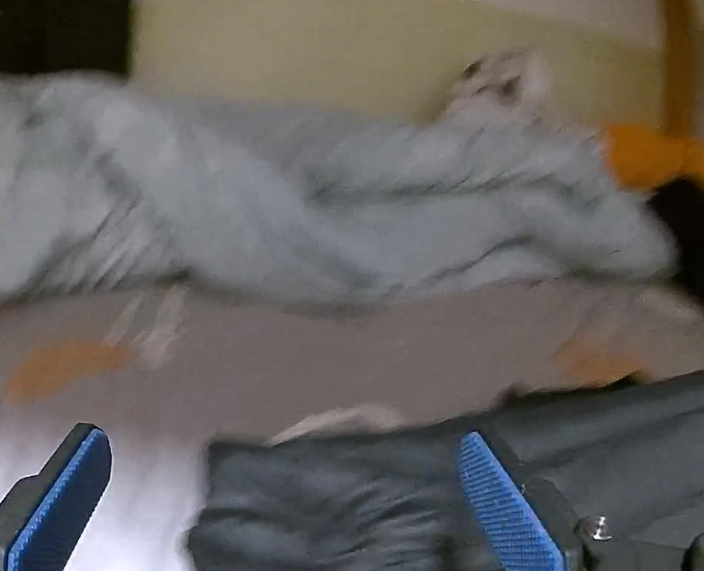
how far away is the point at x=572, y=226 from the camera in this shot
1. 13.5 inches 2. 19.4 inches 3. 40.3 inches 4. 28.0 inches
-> 4
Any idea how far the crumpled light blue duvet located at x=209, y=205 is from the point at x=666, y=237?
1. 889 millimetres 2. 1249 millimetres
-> 1
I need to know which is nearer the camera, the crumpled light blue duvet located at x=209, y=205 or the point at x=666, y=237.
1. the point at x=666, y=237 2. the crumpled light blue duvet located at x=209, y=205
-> 2
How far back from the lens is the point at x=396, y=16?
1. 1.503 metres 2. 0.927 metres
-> 2
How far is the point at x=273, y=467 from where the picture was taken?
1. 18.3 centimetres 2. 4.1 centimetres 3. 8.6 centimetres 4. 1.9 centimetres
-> 1
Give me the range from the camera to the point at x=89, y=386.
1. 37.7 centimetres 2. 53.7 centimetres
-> 1
